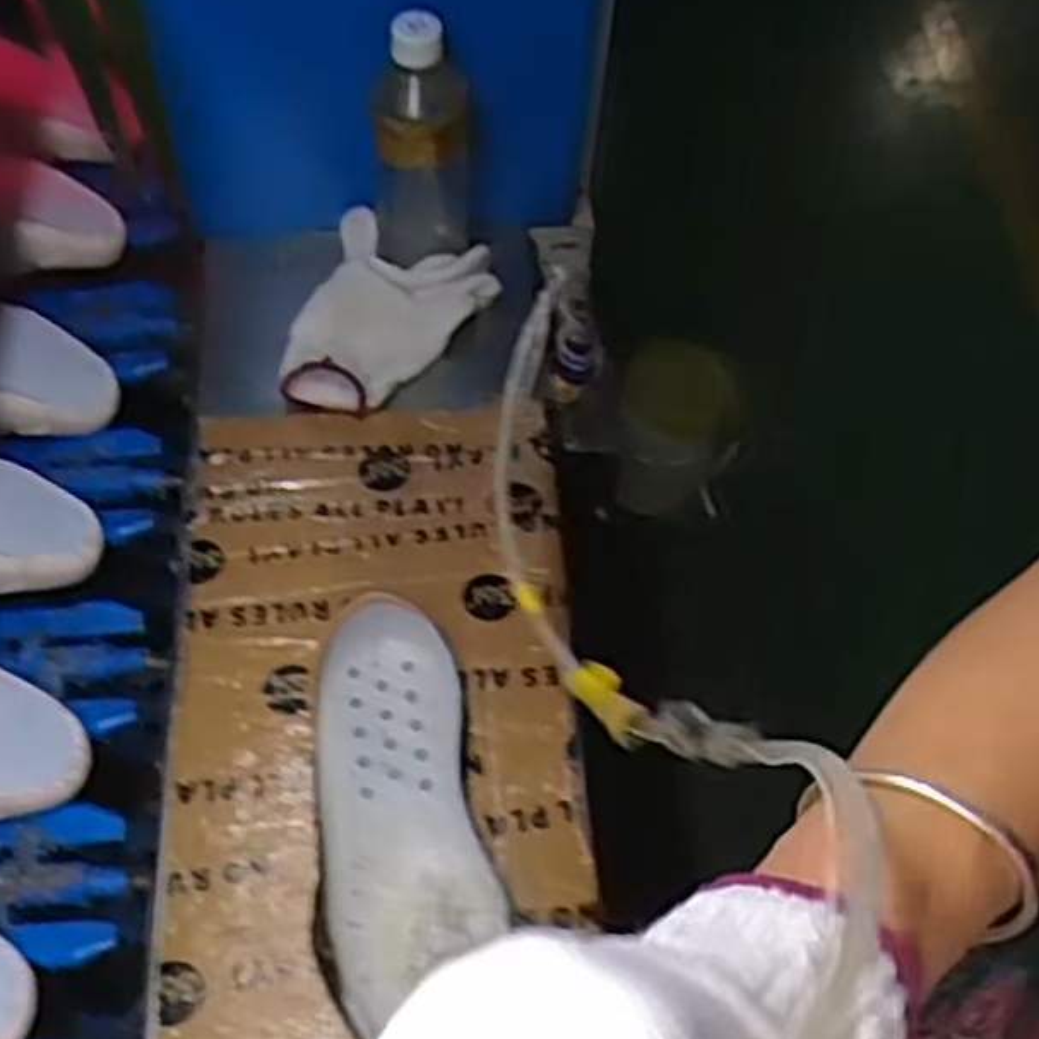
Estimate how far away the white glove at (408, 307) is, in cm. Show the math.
Endpoints: (376, 214), (287, 401)
True span ≈ 13.6 cm
Span in the image = √((376 - 287)² + (401 - 214)²) = 207 px
Focal length ≈ 1190 px
Depth = focal length × true span / span in the image = 1190 × 13.6 / 207 = 78.2 cm
